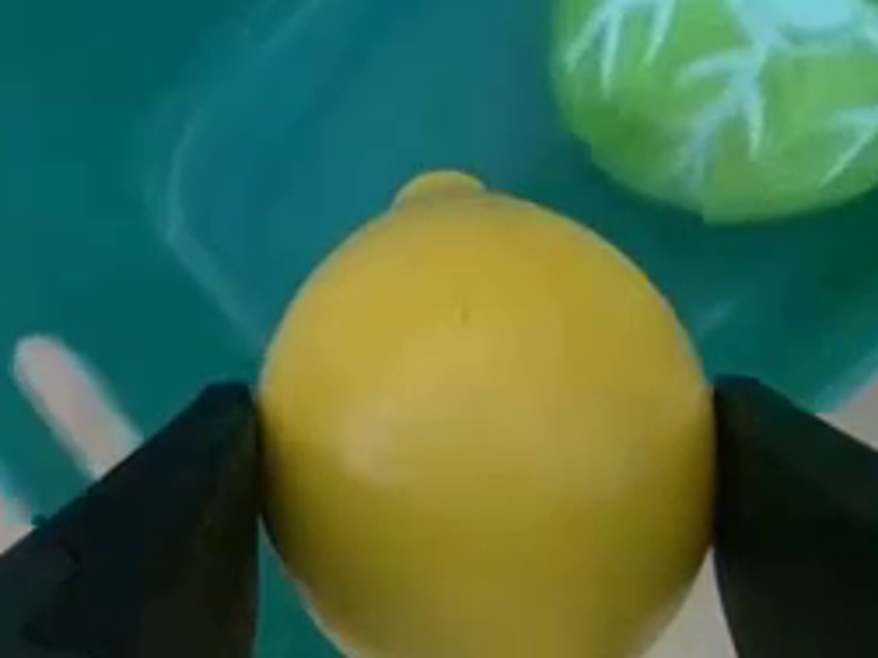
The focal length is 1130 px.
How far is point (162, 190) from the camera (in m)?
0.182
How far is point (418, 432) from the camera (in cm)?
9.3
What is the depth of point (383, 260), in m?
0.103
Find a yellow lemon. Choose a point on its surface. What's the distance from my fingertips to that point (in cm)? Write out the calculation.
Where the fingertips would meet: at (484, 429), depth ≈ 10.9 cm
Yellow lemon: at (487, 460), depth ≈ 9.1 cm
Forward = object depth - fingertip depth = 9.1 - 10.9 = -1.8 cm
Right of the fingertips ≈ -0.1 cm
Down from the fingertips ≈ -0.1 cm
Distance = √(forward² + right² + down²) = √((-1.8)² + (-0.1)² + (-0.1)²) = 1.8 cm
